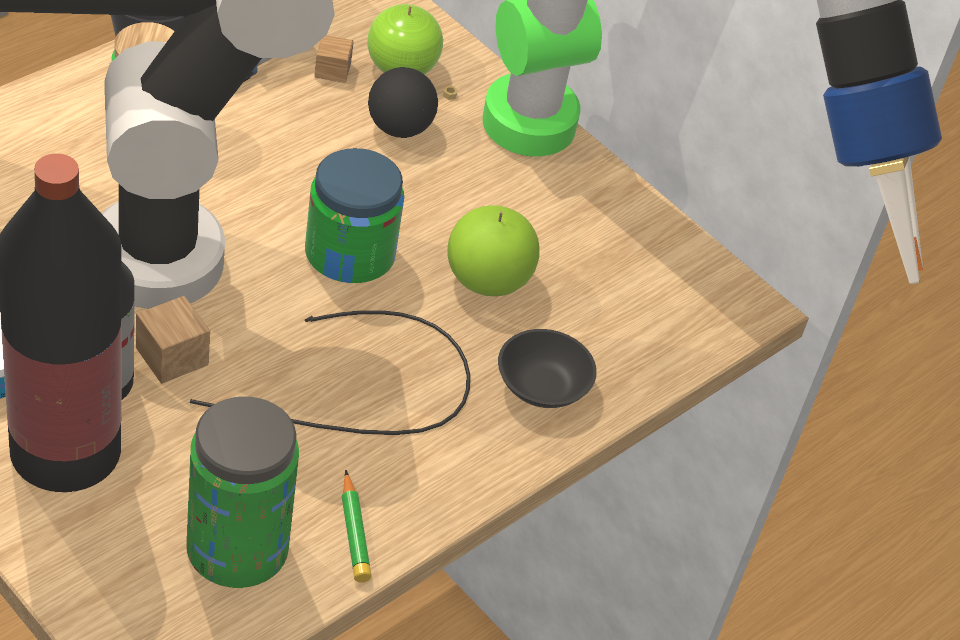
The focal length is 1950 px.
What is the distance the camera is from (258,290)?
1712mm

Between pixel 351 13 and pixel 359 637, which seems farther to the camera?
pixel 359 637

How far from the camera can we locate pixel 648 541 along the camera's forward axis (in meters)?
2.21

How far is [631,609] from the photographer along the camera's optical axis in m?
2.31

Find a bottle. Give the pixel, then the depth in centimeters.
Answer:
[61,333], 140.1 centimeters

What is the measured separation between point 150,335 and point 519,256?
1.072 ft

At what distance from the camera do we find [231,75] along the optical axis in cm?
152.6

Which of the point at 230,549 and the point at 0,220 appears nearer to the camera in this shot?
the point at 230,549

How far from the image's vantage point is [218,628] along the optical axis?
1.48m

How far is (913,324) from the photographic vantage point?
3.06m

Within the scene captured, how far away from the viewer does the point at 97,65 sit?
6.169 feet

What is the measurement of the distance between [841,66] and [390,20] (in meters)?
0.67

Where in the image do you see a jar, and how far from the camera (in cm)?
(354, 215), 166.7 cm

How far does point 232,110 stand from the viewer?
1.86 metres

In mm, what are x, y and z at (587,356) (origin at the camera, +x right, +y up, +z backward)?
(93, -31, -1679)

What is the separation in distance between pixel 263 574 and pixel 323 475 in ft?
0.40

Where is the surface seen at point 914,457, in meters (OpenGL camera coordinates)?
(0.642, -0.203, -2.877)

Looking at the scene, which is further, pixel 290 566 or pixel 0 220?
pixel 0 220

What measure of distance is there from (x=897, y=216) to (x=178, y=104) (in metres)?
0.57
